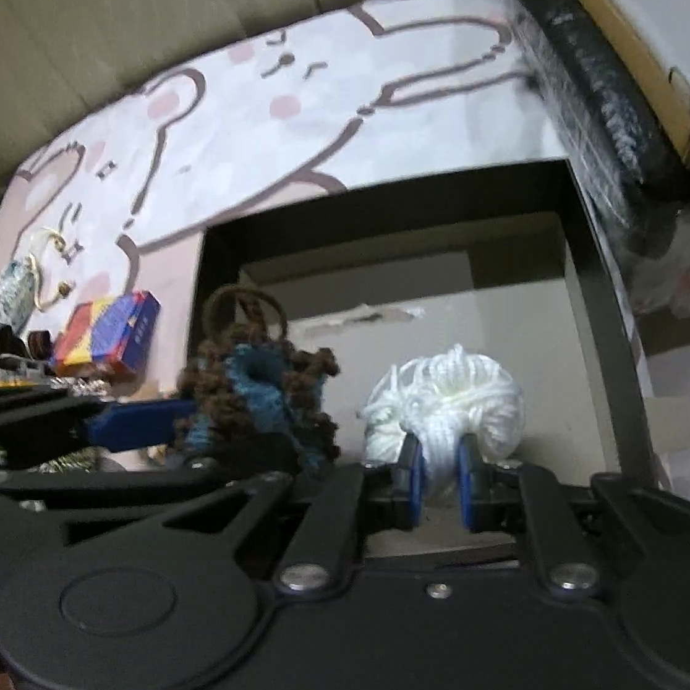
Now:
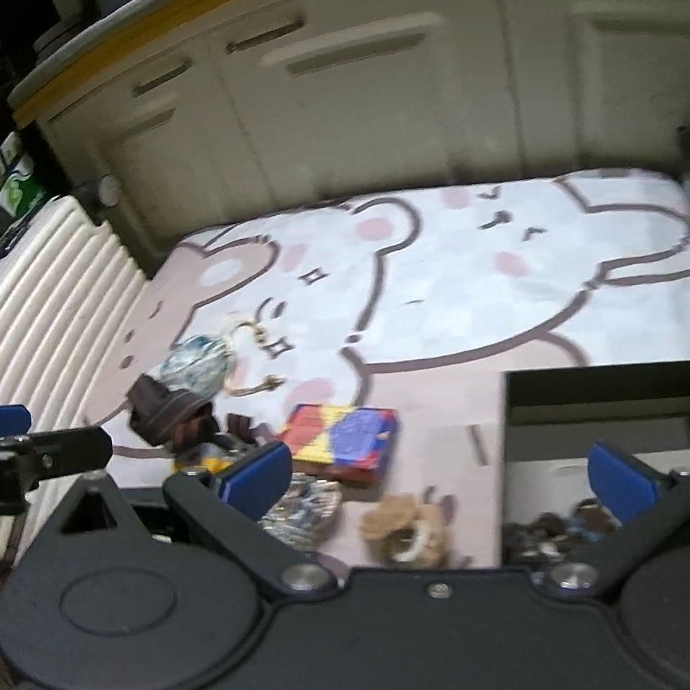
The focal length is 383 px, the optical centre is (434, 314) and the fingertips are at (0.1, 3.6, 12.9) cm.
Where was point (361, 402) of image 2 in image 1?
[129, 289]
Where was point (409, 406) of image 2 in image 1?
[167, 283]
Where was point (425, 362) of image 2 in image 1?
[186, 232]
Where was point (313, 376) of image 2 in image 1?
[96, 273]
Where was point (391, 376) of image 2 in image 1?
[156, 254]
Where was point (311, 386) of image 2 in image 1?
[94, 284]
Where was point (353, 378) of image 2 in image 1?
[126, 266]
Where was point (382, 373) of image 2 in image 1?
[149, 253]
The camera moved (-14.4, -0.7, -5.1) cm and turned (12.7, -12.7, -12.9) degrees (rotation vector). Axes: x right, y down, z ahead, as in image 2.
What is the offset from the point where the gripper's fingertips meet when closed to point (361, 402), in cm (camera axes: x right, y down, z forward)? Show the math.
Match in image 1: (129, 289)
Lens distortion: too large to triangulate
Depth ≈ 33.4 cm
Right of the camera ≈ -6.6 cm
Down from the camera ≈ 7.9 cm
From the fingertips = (right, down, depth) − fingertips = (-6.6, 7.9, 33.4) − (0.1, 3.6, 12.9) = (-6.7, 4.3, 20.5) cm
If I closed now, would that point be between the fingertips? no
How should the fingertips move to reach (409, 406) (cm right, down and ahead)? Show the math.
Match in image 1: (167, 283)
Lens distortion: too large to triangulate
Depth ≈ 32.4 cm
Right of the camera ≈ -2.1 cm
Down from the camera ≈ 8.0 cm
From the fingertips = (right, down, depth) − fingertips = (-2.1, 8.0, 32.4) − (0.1, 3.6, 12.9) = (-2.2, 4.4, 19.5) cm
If I closed now, would that point be between the fingertips? no
